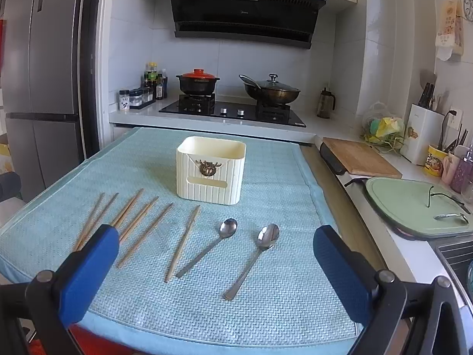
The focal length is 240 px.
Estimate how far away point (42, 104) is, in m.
1.098
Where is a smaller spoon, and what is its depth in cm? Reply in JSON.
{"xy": [228, 227], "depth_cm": 46.5}
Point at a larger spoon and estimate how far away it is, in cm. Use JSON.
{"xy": [268, 235], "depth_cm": 44.2}
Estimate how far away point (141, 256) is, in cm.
38.7
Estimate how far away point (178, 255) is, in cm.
39.6
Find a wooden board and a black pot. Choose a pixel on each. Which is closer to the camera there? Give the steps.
Wooden board: pixel (360, 159), depth: about 69.1 cm
Black pot: pixel (196, 83), depth: about 123.9 cm
Comparison: 69.1 < 123.9
Closer to the camera: wooden board
